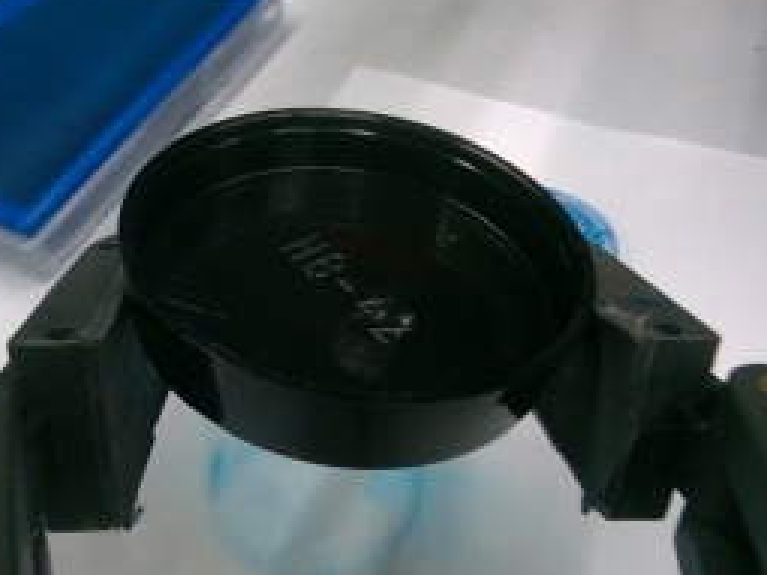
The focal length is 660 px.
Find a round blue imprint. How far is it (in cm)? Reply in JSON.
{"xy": [314, 522], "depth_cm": 13.4}
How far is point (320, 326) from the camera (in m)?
0.08
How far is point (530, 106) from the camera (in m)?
0.21
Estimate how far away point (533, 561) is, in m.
0.13
